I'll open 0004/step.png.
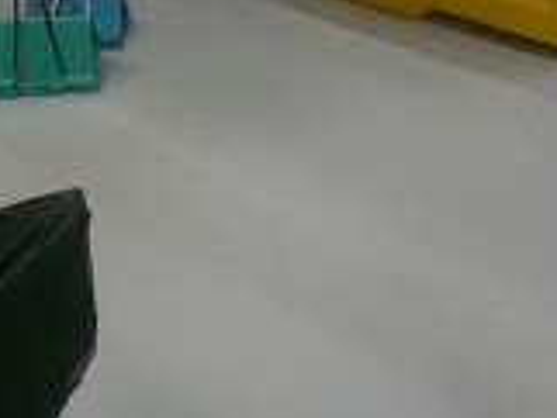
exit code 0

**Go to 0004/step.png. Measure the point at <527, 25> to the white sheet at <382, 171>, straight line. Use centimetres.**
approx. 10.2 cm

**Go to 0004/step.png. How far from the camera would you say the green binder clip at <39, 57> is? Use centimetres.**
approx. 29.7 cm

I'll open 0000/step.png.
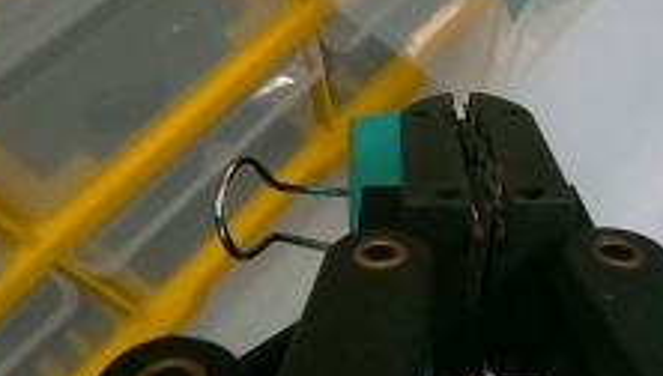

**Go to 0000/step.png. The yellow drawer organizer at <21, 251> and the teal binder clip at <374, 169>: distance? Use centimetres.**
approx. 14.3 cm

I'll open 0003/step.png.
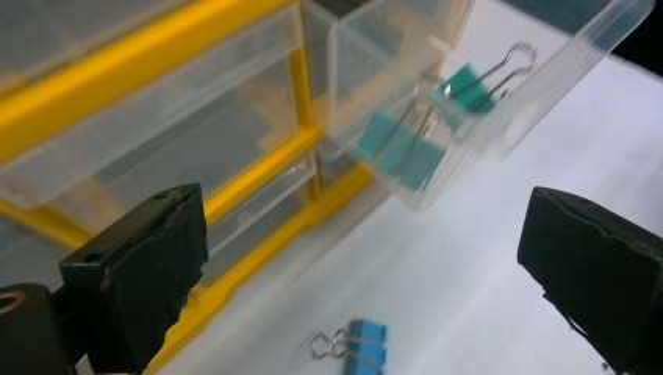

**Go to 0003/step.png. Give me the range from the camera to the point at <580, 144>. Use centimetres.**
approx. 34.0 cm

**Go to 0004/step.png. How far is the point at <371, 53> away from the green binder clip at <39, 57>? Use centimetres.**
approx. 13.3 cm

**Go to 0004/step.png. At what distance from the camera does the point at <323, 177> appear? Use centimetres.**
approx. 25.6 cm

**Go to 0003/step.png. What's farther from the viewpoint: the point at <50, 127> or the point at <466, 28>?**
the point at <466, 28>

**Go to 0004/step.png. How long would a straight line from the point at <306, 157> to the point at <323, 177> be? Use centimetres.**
approx. 1.3 cm

